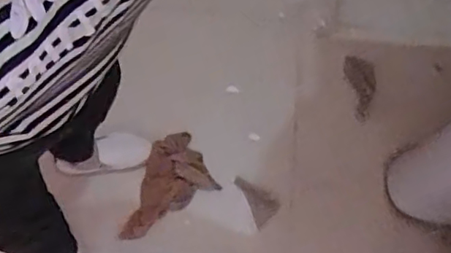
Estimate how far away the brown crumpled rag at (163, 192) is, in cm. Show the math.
Opposite edges: (118, 237), (214, 179)
Actual size: about 25.4 cm
Apparent size = sqrt((214 - 118)^2 + (237 - 179)^2) = 112 px
Focal length: about 570 px
Depth = focal length * actual size / apparent size = 570 * 25.4 / 112 = 129.3 cm
